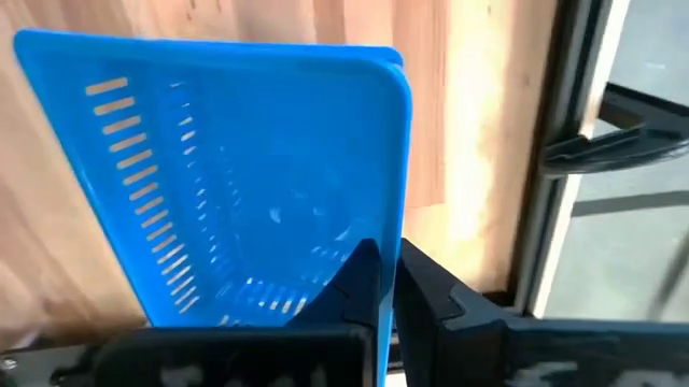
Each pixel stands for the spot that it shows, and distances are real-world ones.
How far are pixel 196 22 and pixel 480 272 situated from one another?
0.281 m

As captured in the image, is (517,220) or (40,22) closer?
(40,22)

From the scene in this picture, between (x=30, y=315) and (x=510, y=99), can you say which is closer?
(x=510, y=99)

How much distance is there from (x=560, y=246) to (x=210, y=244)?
26.6 centimetres

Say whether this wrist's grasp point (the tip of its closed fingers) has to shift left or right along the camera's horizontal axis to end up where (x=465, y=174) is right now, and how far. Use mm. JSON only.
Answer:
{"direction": "right", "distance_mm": 74}

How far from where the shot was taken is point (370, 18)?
7.83 inches

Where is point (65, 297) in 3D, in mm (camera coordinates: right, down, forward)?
(-231, 83, 279)

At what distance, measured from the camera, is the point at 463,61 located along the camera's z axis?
215 millimetres

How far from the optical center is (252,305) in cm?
18.9

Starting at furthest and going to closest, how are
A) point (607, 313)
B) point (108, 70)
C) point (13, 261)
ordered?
point (607, 313) → point (13, 261) → point (108, 70)

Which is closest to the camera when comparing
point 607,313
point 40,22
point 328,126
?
point 328,126

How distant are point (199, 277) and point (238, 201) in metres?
0.043

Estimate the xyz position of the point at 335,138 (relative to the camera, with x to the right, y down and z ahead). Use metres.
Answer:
(-0.006, -0.025, 0.151)

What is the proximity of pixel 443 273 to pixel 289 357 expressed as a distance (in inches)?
2.08

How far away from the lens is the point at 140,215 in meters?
0.142

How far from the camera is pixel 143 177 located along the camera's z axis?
0.463 ft

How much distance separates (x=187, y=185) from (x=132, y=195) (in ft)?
0.089

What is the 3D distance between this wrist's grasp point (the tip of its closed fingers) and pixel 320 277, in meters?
0.090

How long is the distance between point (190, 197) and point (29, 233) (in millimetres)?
178

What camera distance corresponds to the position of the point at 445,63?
215 mm

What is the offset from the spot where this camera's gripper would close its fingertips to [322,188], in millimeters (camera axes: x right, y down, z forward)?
(-24, -22, 58)

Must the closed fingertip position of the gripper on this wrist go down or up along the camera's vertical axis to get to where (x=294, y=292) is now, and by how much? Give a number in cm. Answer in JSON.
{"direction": "down", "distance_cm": 3.7}

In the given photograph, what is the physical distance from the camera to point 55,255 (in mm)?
259

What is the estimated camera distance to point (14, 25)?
18.6 cm

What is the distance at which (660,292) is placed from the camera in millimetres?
1590

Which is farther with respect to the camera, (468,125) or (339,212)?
(468,125)

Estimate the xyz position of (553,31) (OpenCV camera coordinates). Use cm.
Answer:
(12.3, -9.9, 20.9)
